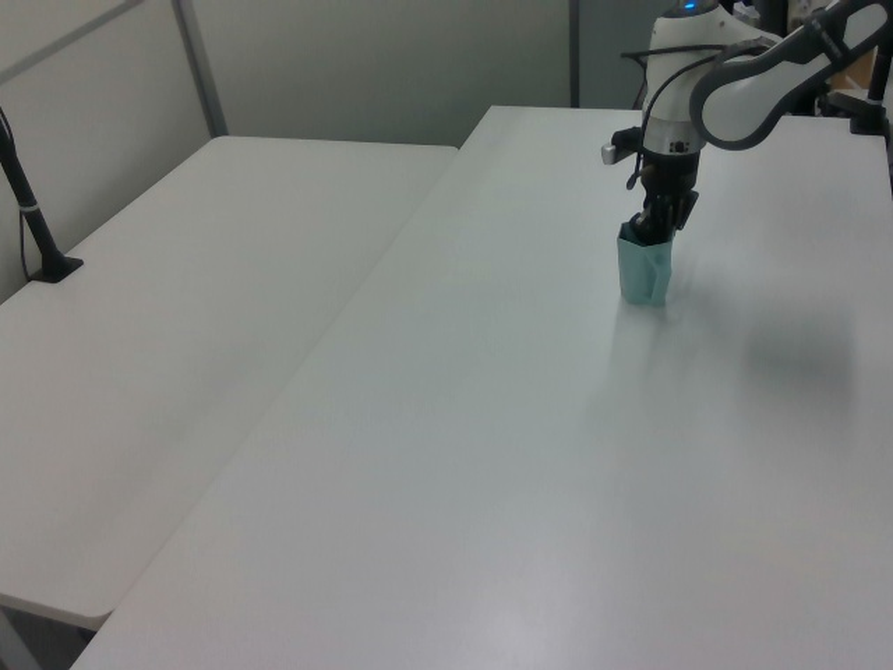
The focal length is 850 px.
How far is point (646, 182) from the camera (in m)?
1.170
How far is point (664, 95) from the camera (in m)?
1.078
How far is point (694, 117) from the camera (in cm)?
100.4
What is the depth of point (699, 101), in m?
0.984
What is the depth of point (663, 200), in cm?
117.6
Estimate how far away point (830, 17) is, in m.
0.889
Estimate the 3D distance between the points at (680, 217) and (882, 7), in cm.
40.2
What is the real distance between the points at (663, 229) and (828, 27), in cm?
37.1
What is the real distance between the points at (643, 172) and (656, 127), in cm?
8.1
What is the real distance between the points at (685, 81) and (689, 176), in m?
0.140
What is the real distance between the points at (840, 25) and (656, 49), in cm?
22.9
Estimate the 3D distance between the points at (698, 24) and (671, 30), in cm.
3.1
